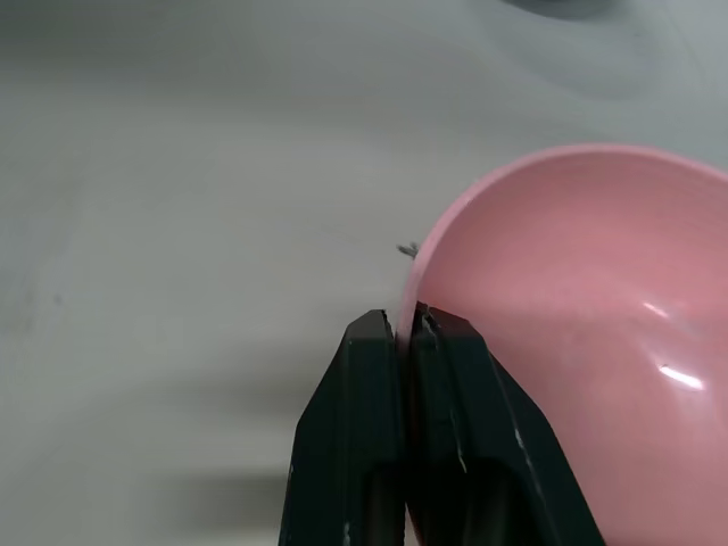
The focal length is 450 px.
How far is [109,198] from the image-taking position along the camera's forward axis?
0.15 meters

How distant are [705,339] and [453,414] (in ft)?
0.39

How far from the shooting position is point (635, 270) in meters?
0.14

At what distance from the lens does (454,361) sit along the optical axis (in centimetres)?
7.0

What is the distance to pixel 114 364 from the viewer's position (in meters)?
0.12

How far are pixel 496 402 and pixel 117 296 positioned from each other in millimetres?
115

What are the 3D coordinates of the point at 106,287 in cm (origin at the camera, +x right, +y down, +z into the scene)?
(-7.5, 0.4, 13.4)

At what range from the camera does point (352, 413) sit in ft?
0.21

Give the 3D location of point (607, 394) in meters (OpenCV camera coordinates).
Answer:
(0.075, 0.036, 0.133)

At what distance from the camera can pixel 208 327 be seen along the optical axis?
0.13 metres

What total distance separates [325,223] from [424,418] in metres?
0.10

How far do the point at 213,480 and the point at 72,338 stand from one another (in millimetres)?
57

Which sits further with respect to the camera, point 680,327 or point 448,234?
point 680,327

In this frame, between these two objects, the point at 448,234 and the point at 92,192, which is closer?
the point at 448,234

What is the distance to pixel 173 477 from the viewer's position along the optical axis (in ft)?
0.37

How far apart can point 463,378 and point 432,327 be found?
14mm

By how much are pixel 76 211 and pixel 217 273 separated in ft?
0.16

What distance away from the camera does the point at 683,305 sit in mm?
137

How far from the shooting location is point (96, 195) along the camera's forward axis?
14.6 centimetres

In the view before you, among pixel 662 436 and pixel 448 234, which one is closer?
pixel 448 234

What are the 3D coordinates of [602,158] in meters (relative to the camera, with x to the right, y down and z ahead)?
(0.060, -0.028, 0.110)
